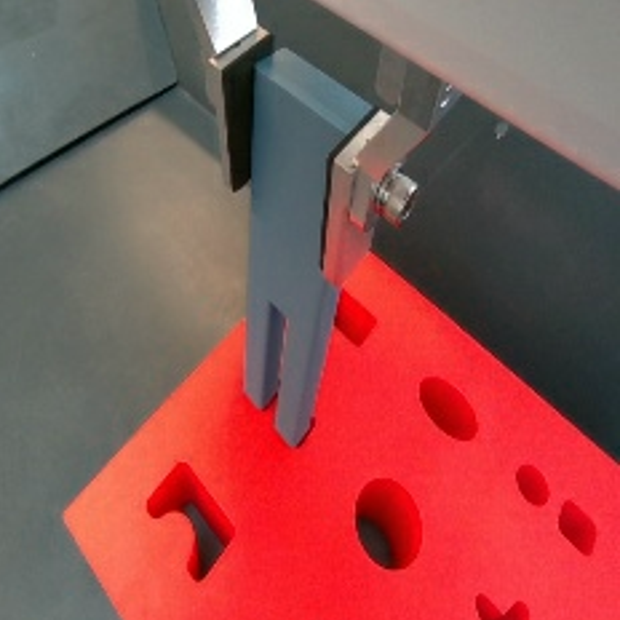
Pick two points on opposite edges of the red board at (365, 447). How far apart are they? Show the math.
True size ≈ 27.1 cm
Edges: (124, 447), (594, 447)
Apparent size = 594 - 124 = 470 px
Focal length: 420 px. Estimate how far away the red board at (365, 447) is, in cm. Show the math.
Distance = focal length × true size / apparent size = 420 × 27.1 / 470 = 24.2 cm
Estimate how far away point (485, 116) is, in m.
0.285
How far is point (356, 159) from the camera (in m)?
0.113
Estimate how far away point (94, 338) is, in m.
0.310
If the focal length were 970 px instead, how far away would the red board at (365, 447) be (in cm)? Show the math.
Distance = focal length × true size / apparent size = 970 × 27.1 / 470 = 55.9 cm
